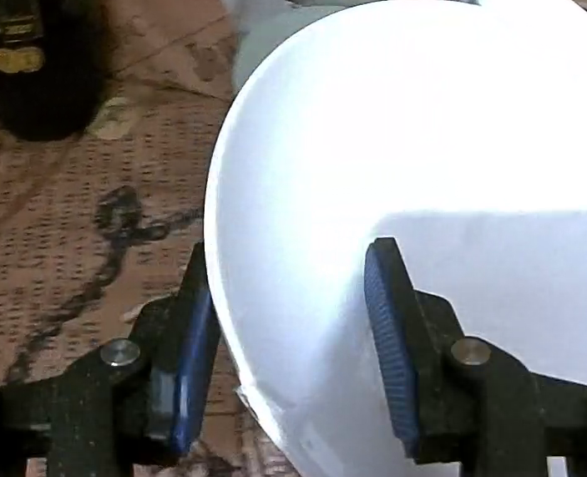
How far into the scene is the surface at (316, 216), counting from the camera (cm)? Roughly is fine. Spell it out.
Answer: thirteen centimetres
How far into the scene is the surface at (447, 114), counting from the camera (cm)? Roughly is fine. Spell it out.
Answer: sixteen centimetres
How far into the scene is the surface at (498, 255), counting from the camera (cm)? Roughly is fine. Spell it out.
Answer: fifteen centimetres
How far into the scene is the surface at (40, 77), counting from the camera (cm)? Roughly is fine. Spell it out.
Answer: twenty-two centimetres
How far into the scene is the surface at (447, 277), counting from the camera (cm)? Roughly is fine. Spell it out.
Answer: fourteen centimetres
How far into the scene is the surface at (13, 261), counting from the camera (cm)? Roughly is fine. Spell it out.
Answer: twenty centimetres
